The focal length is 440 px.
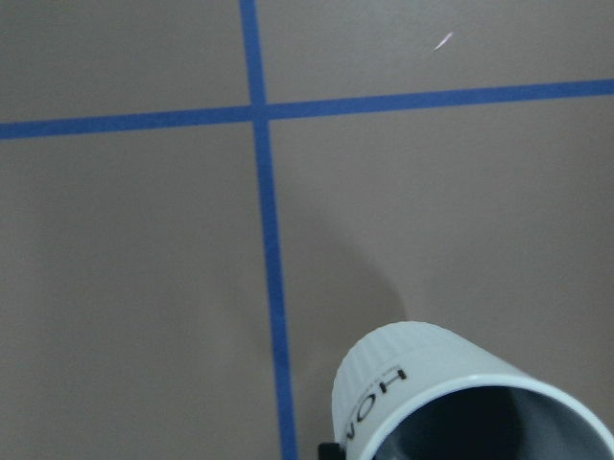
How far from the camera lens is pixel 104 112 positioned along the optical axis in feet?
0.887

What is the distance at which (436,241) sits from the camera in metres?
0.275

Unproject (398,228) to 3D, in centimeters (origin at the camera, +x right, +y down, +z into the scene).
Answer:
(5.6, 0.0, 27.5)

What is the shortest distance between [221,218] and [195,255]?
0.089 ft

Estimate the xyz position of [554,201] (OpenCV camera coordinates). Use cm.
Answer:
(15.4, -1.7, 27.7)

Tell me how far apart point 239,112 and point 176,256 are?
96 mm

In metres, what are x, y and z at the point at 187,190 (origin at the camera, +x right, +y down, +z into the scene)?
(-0.074, -0.023, 0.271)

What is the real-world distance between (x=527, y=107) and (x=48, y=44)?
0.298 metres

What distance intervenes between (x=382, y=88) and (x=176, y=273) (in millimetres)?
171

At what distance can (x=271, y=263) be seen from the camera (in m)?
0.272

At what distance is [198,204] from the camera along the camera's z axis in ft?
0.890

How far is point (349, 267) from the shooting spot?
0.274 meters

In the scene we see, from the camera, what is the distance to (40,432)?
0.266 metres

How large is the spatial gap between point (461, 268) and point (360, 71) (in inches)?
5.43

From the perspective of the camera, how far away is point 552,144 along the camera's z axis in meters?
0.278

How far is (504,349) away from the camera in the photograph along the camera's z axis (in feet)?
0.904

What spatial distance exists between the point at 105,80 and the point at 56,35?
0.041 metres

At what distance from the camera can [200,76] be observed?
0.272 m
